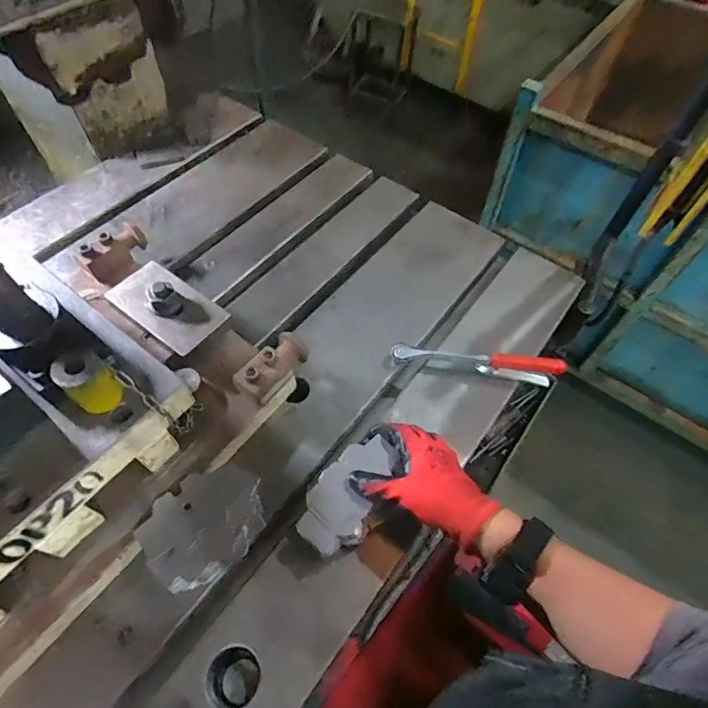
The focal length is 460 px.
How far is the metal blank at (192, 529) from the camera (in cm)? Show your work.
Endpoints: (147, 565), (260, 492)
Real size ≈ 13.6 cm
Apparent size = √((260 - 147)² + (565 - 492)²) = 135 px
Distance from the camera = focal length × real size / apparent size = 460 × 13.6 / 135 = 46.3 cm
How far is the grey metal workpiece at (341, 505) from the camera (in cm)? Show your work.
Endpoints: (376, 436), (328, 557)
Real size ≈ 14.1 cm
Apparent size = √((376 - 328)² + (557 - 436)²) = 130 px
Distance from the camera = focal length × real size / apparent size = 460 × 14.1 / 130 = 49.9 cm
